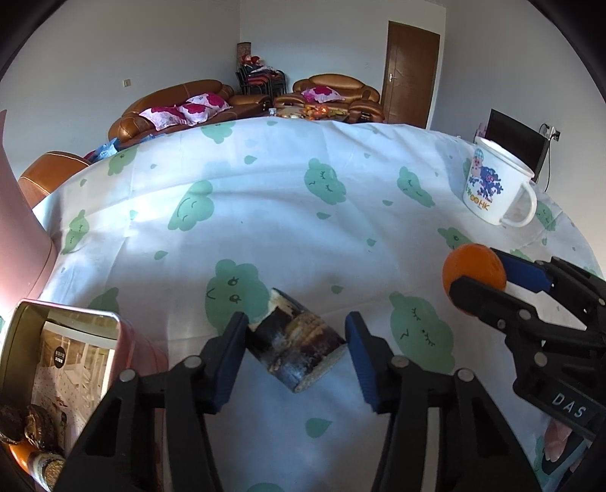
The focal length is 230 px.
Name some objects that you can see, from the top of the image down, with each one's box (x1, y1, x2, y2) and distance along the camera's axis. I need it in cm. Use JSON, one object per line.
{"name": "brown leather sofa", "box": [274, 73, 385, 123], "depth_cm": 264.8}
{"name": "brown leather sofa", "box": [108, 79, 271, 144], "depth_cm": 149.9}
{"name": "pink floral pillow", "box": [301, 86, 345, 103], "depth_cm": 256.8}
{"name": "pink floral pillow", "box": [186, 93, 232, 112], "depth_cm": 215.4}
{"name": "pink floral pillow", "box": [178, 103, 219, 125], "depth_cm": 187.5}
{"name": "pink floral pillow", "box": [139, 107, 188, 131], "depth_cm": 158.8}

